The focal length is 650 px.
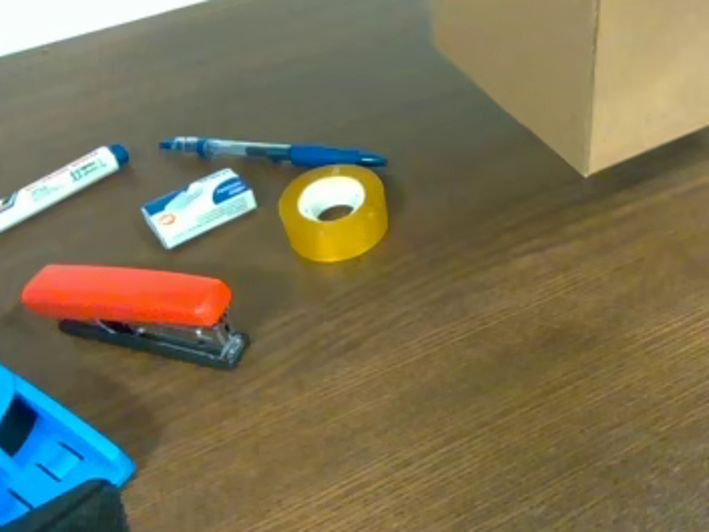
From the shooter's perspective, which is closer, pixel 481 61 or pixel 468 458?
pixel 468 458

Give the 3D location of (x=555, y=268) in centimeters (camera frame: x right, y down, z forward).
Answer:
(9.6, 0.1, 30.3)

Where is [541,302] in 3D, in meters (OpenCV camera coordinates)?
(0.085, 0.017, 0.289)

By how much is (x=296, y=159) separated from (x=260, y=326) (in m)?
0.120

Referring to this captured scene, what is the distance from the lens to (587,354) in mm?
265

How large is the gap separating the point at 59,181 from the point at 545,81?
0.948ft

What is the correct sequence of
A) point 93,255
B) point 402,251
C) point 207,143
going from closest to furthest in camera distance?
point 402,251
point 93,255
point 207,143

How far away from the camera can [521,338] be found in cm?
27.7

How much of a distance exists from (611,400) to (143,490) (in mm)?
185

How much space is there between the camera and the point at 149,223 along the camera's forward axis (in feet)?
1.173

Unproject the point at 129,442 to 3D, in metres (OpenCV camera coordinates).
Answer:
(-0.089, 0.071, 0.276)

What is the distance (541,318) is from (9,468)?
218 millimetres

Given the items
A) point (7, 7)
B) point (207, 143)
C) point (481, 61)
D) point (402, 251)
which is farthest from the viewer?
point (7, 7)

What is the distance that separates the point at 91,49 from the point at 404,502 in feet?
1.517

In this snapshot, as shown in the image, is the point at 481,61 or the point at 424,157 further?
the point at 424,157

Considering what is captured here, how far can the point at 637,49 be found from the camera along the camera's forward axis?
0.203m

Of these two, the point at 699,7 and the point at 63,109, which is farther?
the point at 63,109

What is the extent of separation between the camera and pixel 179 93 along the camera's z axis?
0.476 m

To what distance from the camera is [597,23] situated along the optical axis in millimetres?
192

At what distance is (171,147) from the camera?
42.0 cm

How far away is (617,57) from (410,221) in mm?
158

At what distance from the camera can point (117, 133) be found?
45.0cm

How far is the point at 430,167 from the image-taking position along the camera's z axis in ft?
1.223
